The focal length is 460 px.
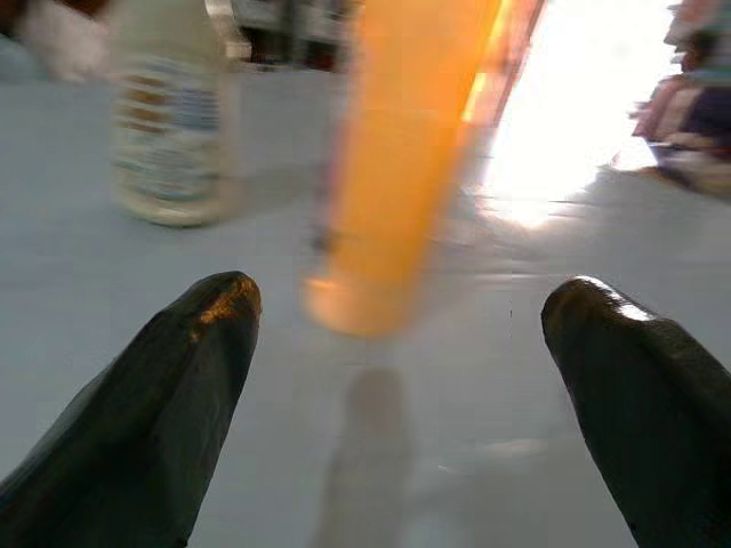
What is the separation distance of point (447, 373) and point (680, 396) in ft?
0.41

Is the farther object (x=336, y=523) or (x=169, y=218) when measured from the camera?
(x=169, y=218)

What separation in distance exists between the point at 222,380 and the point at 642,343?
0.07 meters

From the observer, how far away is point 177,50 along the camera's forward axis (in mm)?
201

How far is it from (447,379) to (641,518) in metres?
0.11

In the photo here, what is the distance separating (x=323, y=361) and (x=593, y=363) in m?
0.11

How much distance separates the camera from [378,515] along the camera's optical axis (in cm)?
12.9

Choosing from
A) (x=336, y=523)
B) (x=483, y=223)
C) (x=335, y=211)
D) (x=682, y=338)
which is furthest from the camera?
(x=483, y=223)

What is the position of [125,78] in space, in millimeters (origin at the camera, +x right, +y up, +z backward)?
(-107, 83, -205)

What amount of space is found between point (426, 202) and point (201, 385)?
0.404 feet

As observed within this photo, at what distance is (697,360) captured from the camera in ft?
0.22

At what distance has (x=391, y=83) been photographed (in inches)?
6.04

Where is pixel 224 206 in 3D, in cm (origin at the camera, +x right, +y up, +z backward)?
(-7.6, 3.3, -24.9)

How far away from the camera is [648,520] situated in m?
0.07

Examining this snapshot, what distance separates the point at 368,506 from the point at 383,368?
57 millimetres

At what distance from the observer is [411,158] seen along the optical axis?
16.4 centimetres

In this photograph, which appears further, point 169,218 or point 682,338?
point 169,218

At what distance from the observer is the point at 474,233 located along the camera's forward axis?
0.32m

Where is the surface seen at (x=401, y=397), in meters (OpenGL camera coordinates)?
(0.013, -0.048, -0.169)

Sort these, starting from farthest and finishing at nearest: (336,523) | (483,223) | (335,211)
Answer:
(483,223), (335,211), (336,523)

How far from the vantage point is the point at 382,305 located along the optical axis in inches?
7.75

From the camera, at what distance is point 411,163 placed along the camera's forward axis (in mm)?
165
